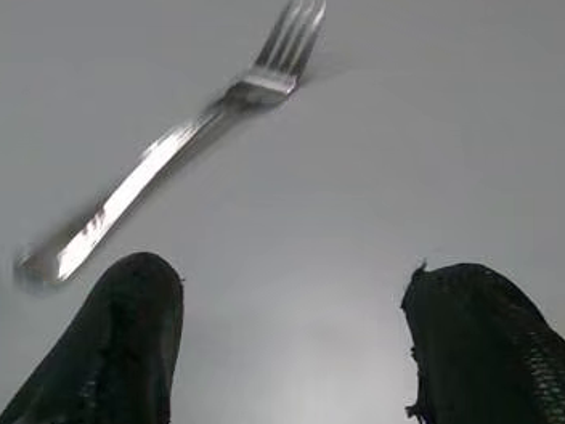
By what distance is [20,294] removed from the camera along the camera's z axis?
20.0 centimetres

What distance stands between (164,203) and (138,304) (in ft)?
0.491

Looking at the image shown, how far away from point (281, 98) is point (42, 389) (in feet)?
0.714

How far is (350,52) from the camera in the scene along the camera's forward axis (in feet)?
0.977

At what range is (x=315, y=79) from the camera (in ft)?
0.926

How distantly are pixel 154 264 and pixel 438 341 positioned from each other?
0.136 feet

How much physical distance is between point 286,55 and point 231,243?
110mm

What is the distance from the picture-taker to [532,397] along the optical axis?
2.63 inches

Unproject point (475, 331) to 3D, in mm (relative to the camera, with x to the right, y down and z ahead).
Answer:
(23, 14, 78)

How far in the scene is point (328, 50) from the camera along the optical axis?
0.299 m

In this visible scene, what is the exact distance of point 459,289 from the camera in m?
0.086

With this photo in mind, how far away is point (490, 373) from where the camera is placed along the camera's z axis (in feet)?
0.238

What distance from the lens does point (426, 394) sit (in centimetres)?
8.8

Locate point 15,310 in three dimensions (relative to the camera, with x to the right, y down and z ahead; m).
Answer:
(-0.082, 0.030, 0.195)

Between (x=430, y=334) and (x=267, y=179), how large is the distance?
15.3 cm

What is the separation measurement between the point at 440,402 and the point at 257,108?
7.88 inches

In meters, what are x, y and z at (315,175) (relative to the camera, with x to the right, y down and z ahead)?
(0.012, -0.013, 0.239)

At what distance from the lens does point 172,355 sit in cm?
8.8
